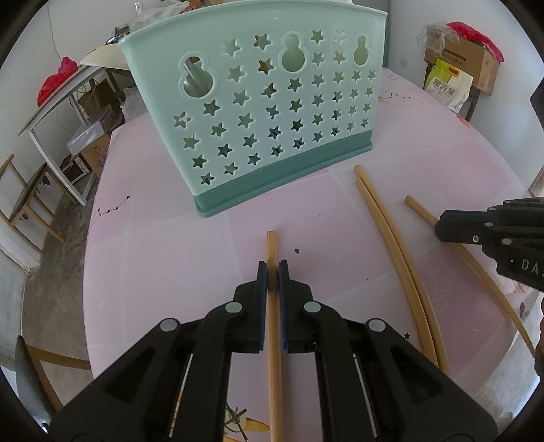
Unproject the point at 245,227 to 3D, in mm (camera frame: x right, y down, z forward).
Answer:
(-20, 8, 153)

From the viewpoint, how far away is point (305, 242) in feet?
0.461

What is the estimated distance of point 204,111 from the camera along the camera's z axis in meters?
0.105

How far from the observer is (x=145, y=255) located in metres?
0.147

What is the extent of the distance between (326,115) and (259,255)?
114mm

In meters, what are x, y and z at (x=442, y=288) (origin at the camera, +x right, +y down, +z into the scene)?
(0.119, 0.051, 0.105)

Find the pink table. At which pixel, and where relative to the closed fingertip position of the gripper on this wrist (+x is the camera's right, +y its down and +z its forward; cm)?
(163,258), offset (-8.6, -0.2, 1.4)

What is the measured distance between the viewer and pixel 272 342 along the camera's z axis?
0.339 feet

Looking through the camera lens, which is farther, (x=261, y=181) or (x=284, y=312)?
(x=261, y=181)

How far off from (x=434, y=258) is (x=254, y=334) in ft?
0.448

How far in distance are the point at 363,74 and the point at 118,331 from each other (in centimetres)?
27.5

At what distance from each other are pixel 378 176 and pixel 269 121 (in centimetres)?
11.1

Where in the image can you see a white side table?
[47, 106]

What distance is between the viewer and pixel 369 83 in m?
0.132

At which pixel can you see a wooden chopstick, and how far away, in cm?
[272, 244], 13.7 cm

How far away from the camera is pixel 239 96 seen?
0.106 meters

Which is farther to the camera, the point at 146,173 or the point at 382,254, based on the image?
the point at 146,173

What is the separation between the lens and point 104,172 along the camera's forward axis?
0.246m

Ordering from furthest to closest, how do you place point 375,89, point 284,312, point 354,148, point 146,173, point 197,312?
point 146,173 → point 354,148 → point 375,89 → point 197,312 → point 284,312

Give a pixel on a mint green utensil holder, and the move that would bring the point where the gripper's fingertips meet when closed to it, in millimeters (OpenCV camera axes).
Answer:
[268,112], offset (-3, -101, -8)

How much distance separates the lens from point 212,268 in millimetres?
136
